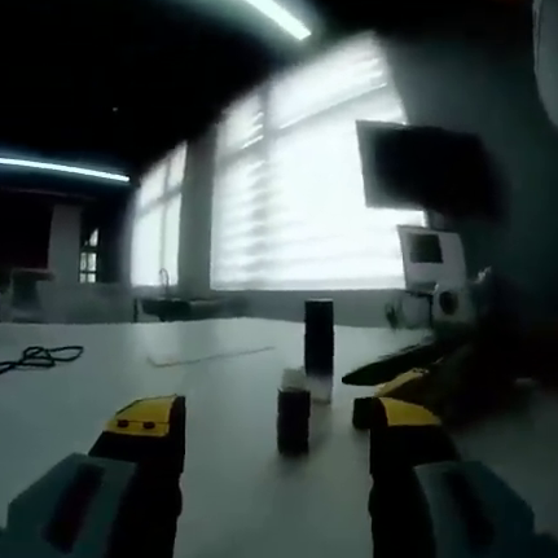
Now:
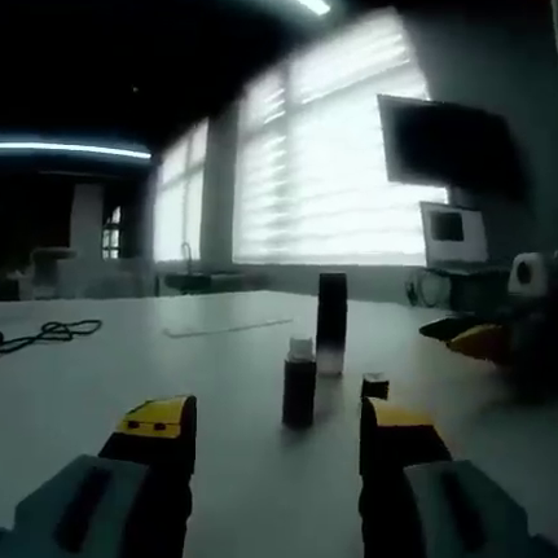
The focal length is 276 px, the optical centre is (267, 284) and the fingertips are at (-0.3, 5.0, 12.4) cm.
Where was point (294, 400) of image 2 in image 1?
[288, 429]
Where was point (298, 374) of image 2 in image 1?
[290, 402]
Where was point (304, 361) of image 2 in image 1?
[298, 391]
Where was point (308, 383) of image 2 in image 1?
[301, 412]
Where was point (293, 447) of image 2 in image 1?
[289, 475]
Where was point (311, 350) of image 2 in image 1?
[302, 379]
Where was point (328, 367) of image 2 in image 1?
[317, 394]
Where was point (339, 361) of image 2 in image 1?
[328, 388]
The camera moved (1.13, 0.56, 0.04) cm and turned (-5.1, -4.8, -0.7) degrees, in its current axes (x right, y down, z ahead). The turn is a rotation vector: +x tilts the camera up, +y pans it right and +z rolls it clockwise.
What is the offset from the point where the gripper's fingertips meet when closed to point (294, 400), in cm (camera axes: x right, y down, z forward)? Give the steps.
In image 1: (288, 429)
Lens distortion: large, but it mostly cancels out here
Corrected for the turn = (288, 429) rotated by (5.1, 4.8, 0.7) degrees = (309, 401)
Disparity in x = 309 - 294 = 15 px
Pixels from centre = 309 - 267 = 42 px
Depth = (focal length · move right - pixels from centre · move ahead) / disparity = (276 · 1.13 - 42 · 0.04) / 15 = (311.88 - 1.68) / 15 = 310.2 / 15 = 20.7 cm
Right of the camera ≈ 2.2 cm
Down from the camera ≈ 9.3 cm
From the fingertips = (right, down, depth) - fingertips = (2.2, 9.3, 20.7) - (-0.3, 5.0, 12.4) = (2.5, 4.3, 8.3) cm
Would the fingertips close on that exact spot? no
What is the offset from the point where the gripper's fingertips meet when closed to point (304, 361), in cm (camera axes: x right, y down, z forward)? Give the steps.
In image 1: (298, 391)
Lens distortion: small
Corrected for the turn = (298, 391) rotated by (5.1, 4.8, 0.7) degrees = (319, 365)
Disparity in x = 319 - 304 = 15 px
Pixels from centre = 319 - 267 = 52 px
Depth = (focal length · move right - pixels from centre · move ahead) / disparity = (276 · 1.13 - 52 · 0.04) / 15 = (311.88 - 2.08) / 15 = 309.8 / 15 = 20.7 cm
Right of the camera ≈ 2.9 cm
Down from the camera ≈ 6.0 cm
From the fingertips = (right, down, depth) - fingertips = (2.9, 6.0, 20.7) - (-0.3, 5.0, 12.4) = (3.2, 1.0, 8.3) cm
Would the fingertips close on that exact spot? no
